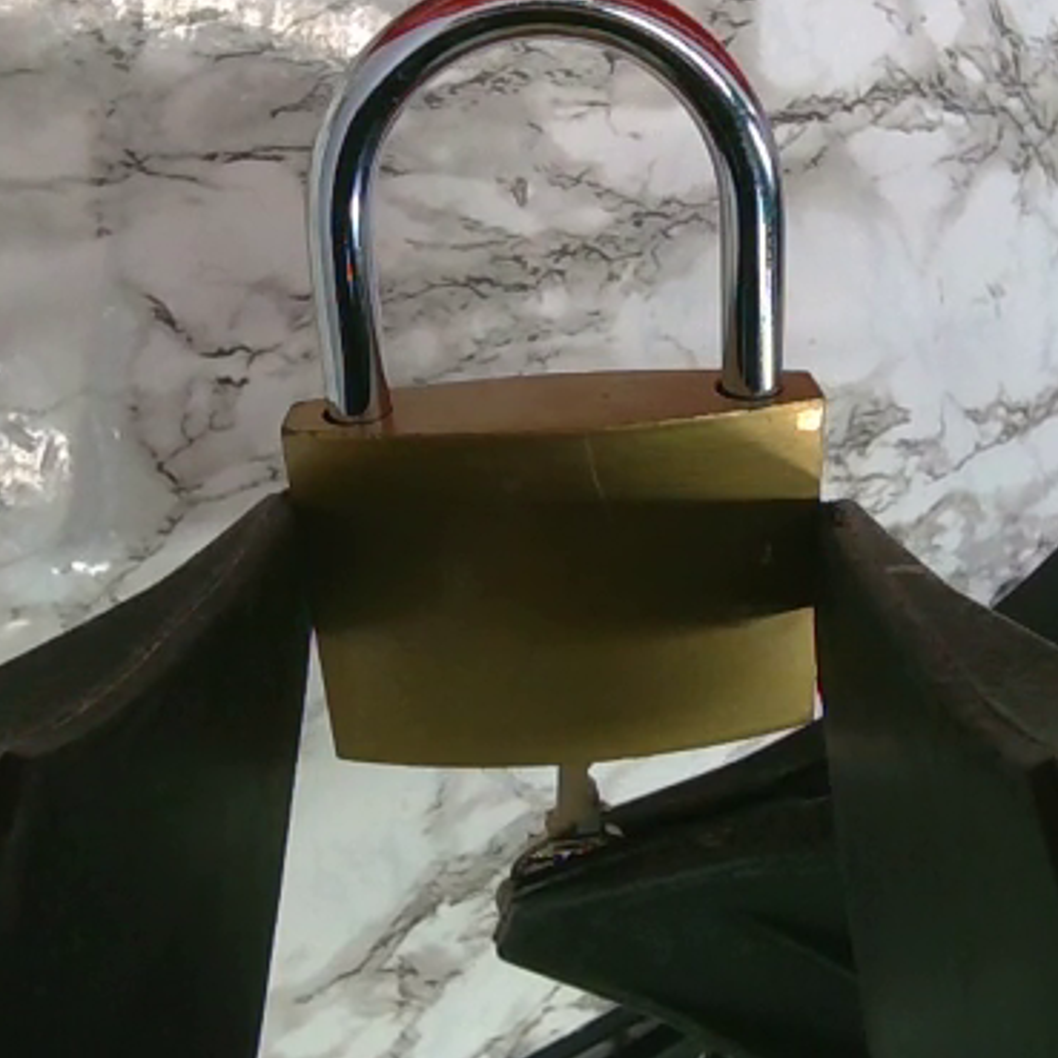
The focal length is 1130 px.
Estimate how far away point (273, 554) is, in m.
0.124
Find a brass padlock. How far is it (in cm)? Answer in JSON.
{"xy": [569, 557], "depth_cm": 13.8}
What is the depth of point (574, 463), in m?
0.133
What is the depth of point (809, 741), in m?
0.173
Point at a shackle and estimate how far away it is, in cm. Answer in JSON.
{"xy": [500, 7], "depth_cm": 11.8}
